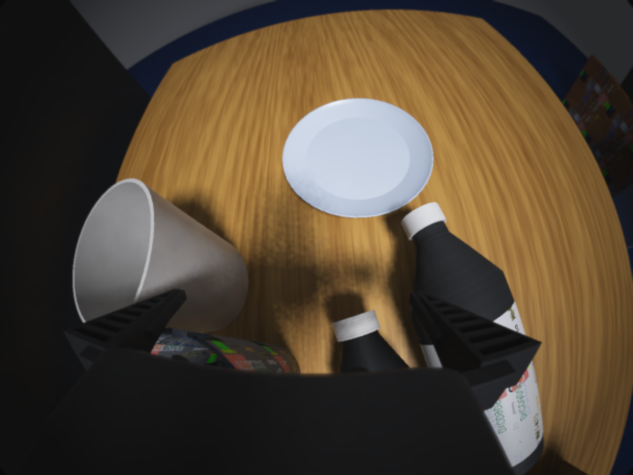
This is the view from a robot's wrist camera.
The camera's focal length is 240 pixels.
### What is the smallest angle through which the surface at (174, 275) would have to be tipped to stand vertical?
1 deg

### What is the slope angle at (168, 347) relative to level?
83 deg

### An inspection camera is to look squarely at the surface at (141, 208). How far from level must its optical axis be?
1 deg

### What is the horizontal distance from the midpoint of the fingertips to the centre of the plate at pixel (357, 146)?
14cm

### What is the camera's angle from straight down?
21 deg

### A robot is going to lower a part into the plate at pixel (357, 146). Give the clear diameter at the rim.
14cm

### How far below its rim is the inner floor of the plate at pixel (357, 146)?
1cm

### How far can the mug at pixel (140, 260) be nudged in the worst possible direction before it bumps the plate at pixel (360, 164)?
7cm

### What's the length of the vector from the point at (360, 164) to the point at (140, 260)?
22cm

